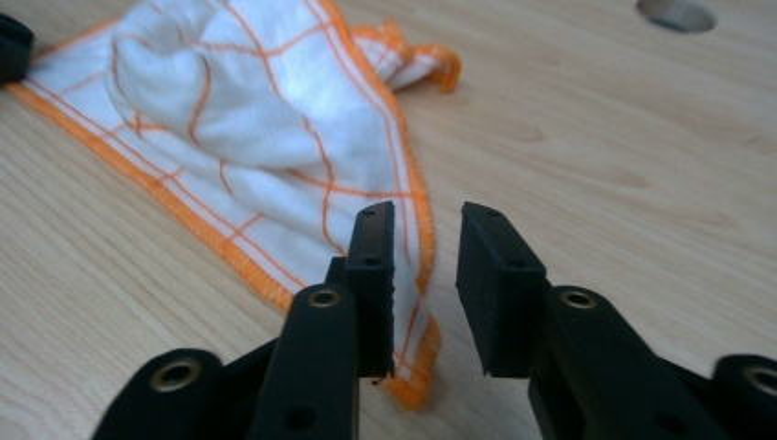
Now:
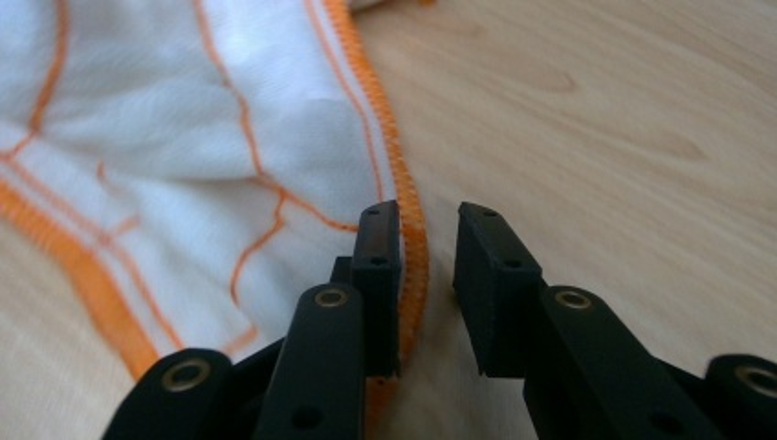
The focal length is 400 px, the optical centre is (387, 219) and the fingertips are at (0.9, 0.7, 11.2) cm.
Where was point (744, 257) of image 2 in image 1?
[683, 259]
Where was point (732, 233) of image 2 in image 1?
[672, 241]
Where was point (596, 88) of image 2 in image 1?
[559, 137]
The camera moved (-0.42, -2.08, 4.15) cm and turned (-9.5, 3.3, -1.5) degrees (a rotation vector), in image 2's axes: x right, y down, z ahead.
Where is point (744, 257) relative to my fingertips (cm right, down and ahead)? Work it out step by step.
In image 1: (683, 259)
Lens distortion: small
With the camera's turn undone = (683, 259) rotated by (9.5, -3.3, 1.5) degrees = (647, 199)
Shift in x = 647 - 744 = -97 px
Pixels from centre = 647 - 387 = 260 px
Depth = (focal length · move right - pixels from centre · move ahead) / shift = (400 · (-0.42) - 260 · 4.15) / (-97) = (-168 - 1079) / (-97) = -1247 / (-97) = 12.9 cm
Right of the camera = (x - centre x) · depth / focal length = (744 - 387) · 12.9 / 400 = 11.5 cm
Down from the camera = (y - centre y) · depth / focal length = (257 - 219) · 12.9 / 400 = 1.2 cm
Offset = (right, down, depth) - fingertips = (11.5, 1.2, 12.9) - (0.9, 0.7, 11.2) = (10.6, 0.5, 1.7) cm
Between the fingers? no
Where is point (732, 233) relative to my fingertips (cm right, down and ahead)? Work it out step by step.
In image 1: (672, 241)
Lens distortion: small
With the camera's turn undone = (672, 241) rotated by (9.5, -3.3, 1.5) degrees = (640, 182)
Shift in x = 640 - 732 = -92 px
Pixels from centre = 640 - 387 = 253 px
Depth = (focal length · move right - pixels from centre · move ahead) / shift = (400 · (-0.42) - 253 · 4.15) / (-92) = (-168 - 1049.95) / (-92) = -1217.95 / (-92) = 13.2 cm
Right of the camera = (x - centre x) · depth / focal length = (732 - 387) · 13.2 / 400 = 11.4 cm
Down from the camera = (y - centre y) · depth / focal length = (233 - 219) · 13.2 / 400 = 0.5 cm
Offset = (right, down, depth) - fingertips = (11.4, 0.5, 13.2) - (0.9, 0.7, 11.2) = (10.5, -0.2, 2.0) cm
Between the fingers? no
